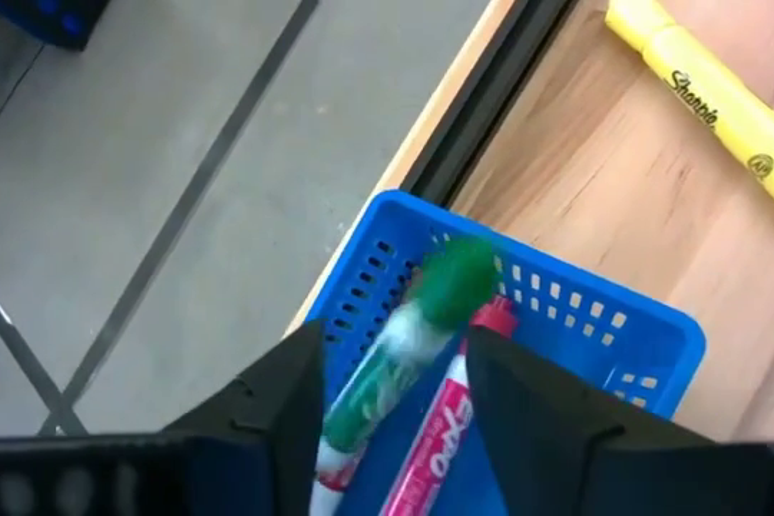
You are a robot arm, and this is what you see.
### Looking at this photo, what's the depth of the pink marker seen at x=435, y=445, in cm?
Approximately 17.6 cm

### Looking at this photo, what's the depth of the yellow marker seen at x=766, y=144, in cm?
Approximately 16.2 cm

### How far across, left or right, is the yellow marker seen at x=766, y=144 from the jaws, in cm?
13.3 cm to the right

### I'm trying to aim at the pink marker seen at x=435, y=445 — tell me the sideways and up/down shift. Report lengths in cm.
1.9 cm to the right / 7.0 cm down

### Based on the wrist camera, what up or down move of the end effector aligns it with the yellow marker seen at x=766, y=144, in cm?
3.9 cm up

